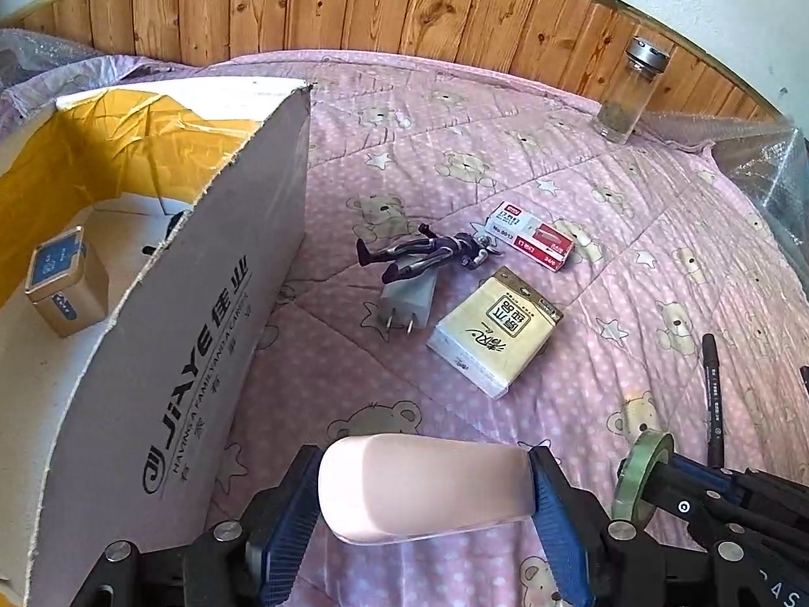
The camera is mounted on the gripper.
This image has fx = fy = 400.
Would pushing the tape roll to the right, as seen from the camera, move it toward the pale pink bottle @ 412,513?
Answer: No
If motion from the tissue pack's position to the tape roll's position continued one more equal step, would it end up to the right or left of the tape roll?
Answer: Right
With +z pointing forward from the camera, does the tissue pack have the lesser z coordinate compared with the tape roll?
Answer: No
